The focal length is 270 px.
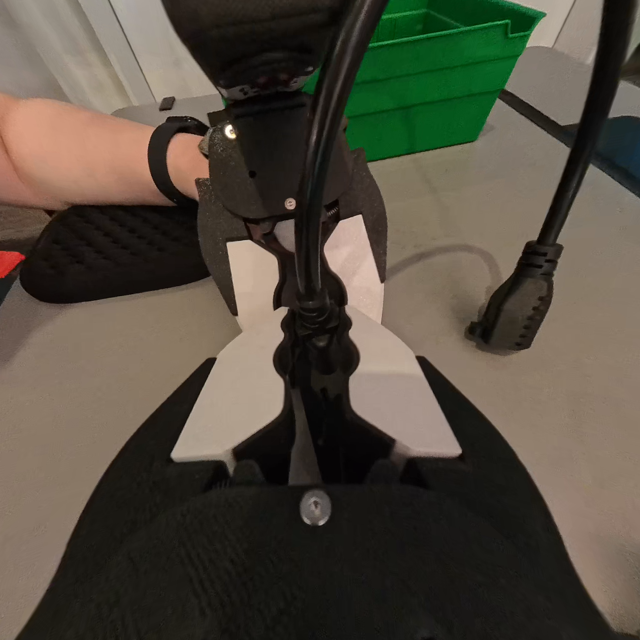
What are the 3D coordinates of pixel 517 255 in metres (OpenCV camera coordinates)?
(0.164, -0.054, 0.223)

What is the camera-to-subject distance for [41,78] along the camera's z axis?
5.652ft

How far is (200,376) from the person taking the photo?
0.085 m

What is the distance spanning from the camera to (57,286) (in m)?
0.214

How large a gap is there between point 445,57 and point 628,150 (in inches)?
9.30

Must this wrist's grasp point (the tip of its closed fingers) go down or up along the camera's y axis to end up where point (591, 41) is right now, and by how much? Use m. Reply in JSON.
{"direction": "up", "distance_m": 2.114}

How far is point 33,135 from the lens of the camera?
23.3cm

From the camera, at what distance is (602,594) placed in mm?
117

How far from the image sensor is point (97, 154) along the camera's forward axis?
22.9cm

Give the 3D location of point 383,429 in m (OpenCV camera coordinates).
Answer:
(0.016, 0.028, 0.068)

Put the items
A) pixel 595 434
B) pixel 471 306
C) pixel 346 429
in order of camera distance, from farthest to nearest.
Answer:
1. pixel 471 306
2. pixel 595 434
3. pixel 346 429

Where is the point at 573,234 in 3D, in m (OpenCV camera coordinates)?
(0.219, -0.074, 0.232)

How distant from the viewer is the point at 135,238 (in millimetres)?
234

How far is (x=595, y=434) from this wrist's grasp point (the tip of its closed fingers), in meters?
0.170

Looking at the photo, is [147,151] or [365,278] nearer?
[365,278]

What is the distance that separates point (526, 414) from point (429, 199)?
21.0cm

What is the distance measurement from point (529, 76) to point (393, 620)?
636 mm

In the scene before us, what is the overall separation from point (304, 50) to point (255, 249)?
8.5cm

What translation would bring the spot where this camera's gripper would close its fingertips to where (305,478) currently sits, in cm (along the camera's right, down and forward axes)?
(-0.7, 9.3, 0.2)

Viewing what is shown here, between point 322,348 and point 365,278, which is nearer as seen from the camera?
point 322,348

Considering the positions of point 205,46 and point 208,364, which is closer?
point 205,46

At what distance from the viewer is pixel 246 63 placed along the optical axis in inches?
2.78

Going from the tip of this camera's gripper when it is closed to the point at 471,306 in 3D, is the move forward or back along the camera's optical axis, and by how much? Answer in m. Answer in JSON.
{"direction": "forward", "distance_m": 0.054}

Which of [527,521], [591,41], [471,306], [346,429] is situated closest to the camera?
[527,521]

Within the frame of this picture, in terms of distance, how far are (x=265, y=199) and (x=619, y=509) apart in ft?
0.763

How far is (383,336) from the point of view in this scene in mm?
103

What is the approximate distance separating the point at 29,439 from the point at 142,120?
1.518ft
